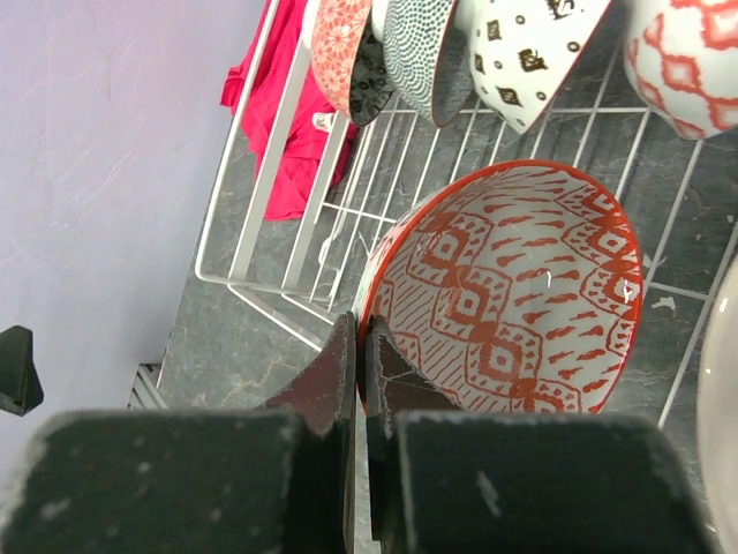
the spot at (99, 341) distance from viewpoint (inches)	28.0
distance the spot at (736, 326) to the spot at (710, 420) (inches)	1.4
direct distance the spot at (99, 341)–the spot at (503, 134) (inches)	26.9
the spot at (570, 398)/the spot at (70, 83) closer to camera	spot at (570, 398)
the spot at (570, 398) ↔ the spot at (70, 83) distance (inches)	27.3
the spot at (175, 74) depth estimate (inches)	26.0
